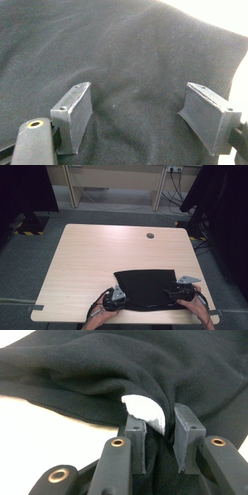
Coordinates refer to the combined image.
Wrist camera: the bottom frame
Identify the one closer to the camera: the black cloth near 143,363 or the small white label near 145,412. the small white label
I'm wondering how far the small white label near 145,412 is from the black cloth near 143,363. 6.2 cm
What would the small white label near 145,412 measure tip to tip? 3.0 cm
teleop here, will the small white label near 145,412 fit between the pads at 3 cm open? Reply YES or NO. YES
